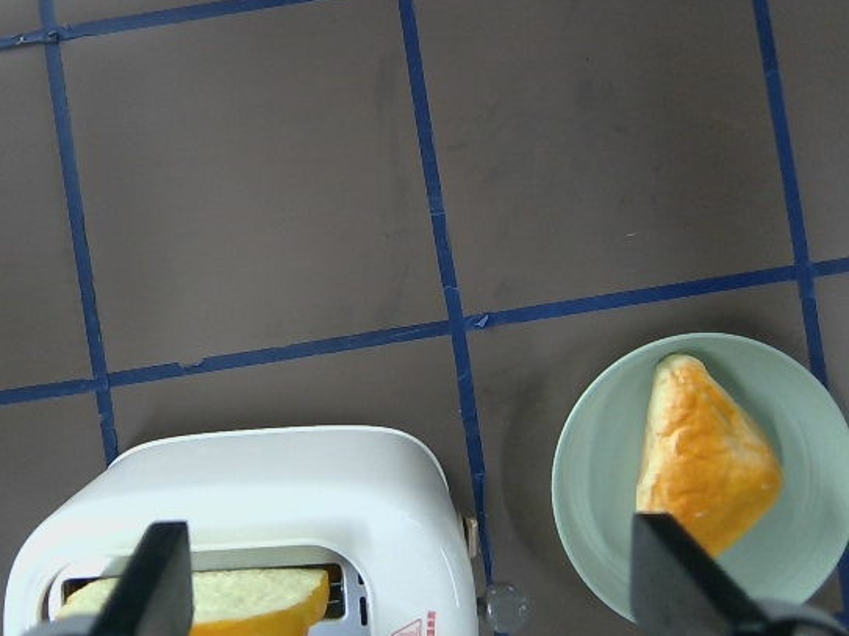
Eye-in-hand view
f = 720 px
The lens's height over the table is 495 mm.
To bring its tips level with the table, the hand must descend 336 mm.
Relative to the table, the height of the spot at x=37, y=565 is 159 mm.
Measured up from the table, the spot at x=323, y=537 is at 164 mm.
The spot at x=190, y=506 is 147 mm above the table.
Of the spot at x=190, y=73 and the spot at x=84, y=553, the spot at x=84, y=553 is higher.
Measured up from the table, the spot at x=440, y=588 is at 164 mm.
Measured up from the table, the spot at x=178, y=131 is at 0 mm.
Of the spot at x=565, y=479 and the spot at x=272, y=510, the spot at x=565, y=479 is lower.
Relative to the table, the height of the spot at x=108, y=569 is 161 mm.
